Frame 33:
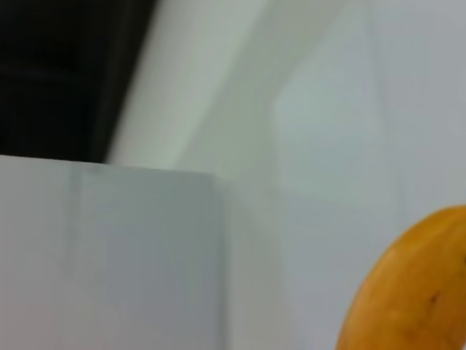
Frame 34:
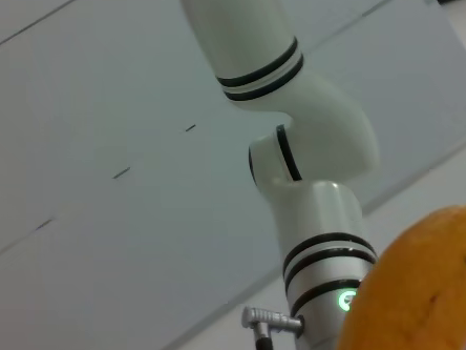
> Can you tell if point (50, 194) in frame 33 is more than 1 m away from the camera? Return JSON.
{"result": true}
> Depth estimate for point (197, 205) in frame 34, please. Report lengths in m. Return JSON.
{"result_m": 1.21}
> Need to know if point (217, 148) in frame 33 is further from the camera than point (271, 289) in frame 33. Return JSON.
{"result": true}
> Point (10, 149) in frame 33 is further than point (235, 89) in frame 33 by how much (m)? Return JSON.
{"result_m": 2.57}
